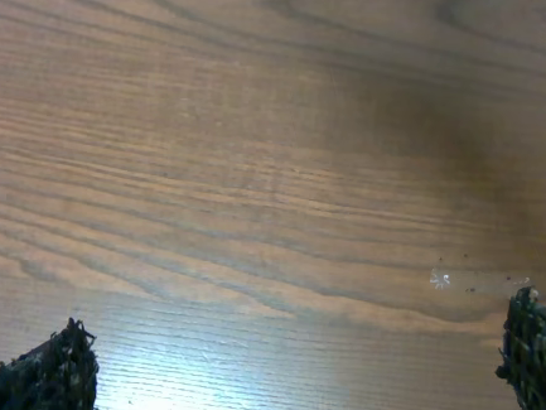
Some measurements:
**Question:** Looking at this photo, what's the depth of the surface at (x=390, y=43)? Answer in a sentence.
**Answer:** The z-distance from the camera to the surface at (x=390, y=43) is 323 mm.

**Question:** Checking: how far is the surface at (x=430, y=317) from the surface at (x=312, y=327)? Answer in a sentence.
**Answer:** The surface at (x=430, y=317) and the surface at (x=312, y=327) sit about 89 mm from each other.

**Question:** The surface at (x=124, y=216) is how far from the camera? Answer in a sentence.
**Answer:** Relative to the camera, the surface at (x=124, y=216) sits at a depth of 312 mm.

